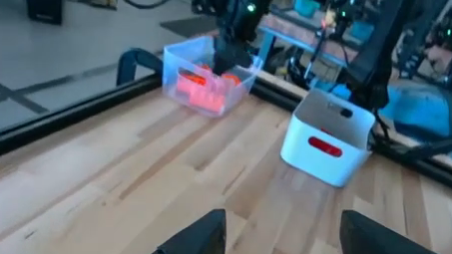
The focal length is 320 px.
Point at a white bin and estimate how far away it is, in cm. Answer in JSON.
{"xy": [324, 148], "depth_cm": 51.2}
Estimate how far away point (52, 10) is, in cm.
265.3
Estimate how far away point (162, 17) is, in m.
3.726
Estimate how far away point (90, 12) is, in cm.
313.9
